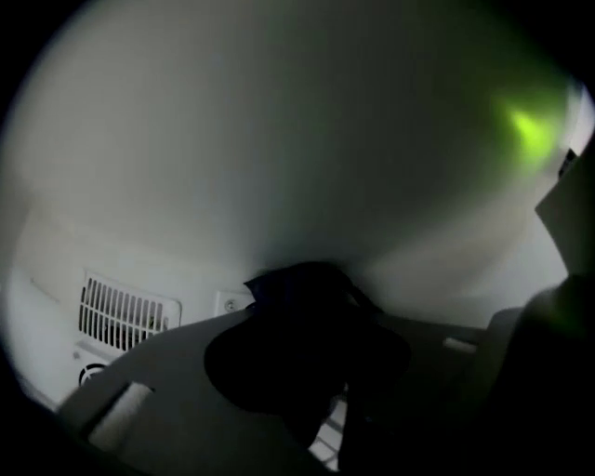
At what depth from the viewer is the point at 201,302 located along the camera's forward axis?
3.36 inches

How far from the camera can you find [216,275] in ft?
0.284

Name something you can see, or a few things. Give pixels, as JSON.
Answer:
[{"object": "dark cloth", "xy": [297, 363]}, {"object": "vent grille", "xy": [125, 311]}]
